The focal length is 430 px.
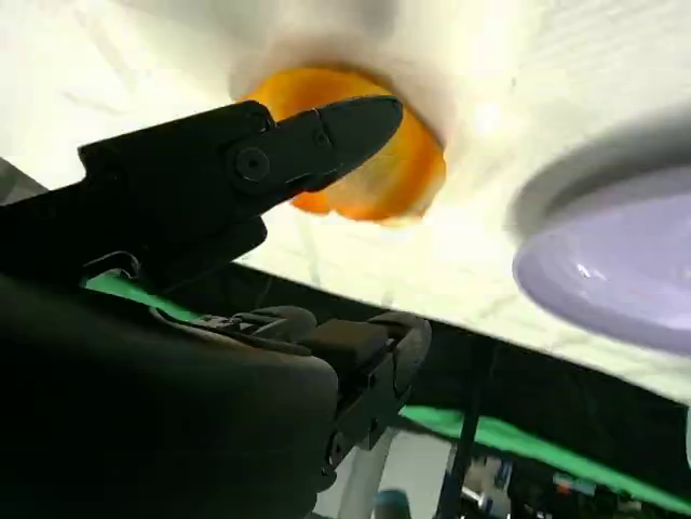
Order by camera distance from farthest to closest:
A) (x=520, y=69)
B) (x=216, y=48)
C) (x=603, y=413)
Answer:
1. (x=603, y=413)
2. (x=216, y=48)
3. (x=520, y=69)

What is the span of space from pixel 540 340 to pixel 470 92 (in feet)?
1.164

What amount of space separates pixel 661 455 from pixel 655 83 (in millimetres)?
883

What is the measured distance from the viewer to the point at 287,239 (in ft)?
1.342

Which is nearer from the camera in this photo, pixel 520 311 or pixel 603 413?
pixel 520 311

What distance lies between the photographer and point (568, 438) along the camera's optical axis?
760 mm

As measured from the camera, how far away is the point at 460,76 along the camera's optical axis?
0.154 m

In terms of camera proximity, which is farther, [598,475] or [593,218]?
[598,475]

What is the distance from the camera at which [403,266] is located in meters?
0.369

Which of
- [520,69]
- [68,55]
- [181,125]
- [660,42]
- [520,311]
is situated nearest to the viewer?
[181,125]

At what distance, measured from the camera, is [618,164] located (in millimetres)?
168

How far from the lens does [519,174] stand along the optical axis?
7.69 inches

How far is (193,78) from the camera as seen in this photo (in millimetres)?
210

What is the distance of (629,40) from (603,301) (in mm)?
187

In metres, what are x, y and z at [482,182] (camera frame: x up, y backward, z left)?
(0.040, -0.211, -0.068)

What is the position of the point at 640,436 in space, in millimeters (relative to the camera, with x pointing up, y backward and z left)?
(-317, -765, -539)

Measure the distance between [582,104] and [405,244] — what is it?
18.4 cm

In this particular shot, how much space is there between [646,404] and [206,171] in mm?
956

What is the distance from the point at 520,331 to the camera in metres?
0.433

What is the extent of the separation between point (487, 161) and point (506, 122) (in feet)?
0.094

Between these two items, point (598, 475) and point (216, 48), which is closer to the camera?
point (216, 48)

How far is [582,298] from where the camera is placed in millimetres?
266

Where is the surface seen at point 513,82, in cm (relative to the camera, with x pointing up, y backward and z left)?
(6.4, -14.9, -5.9)
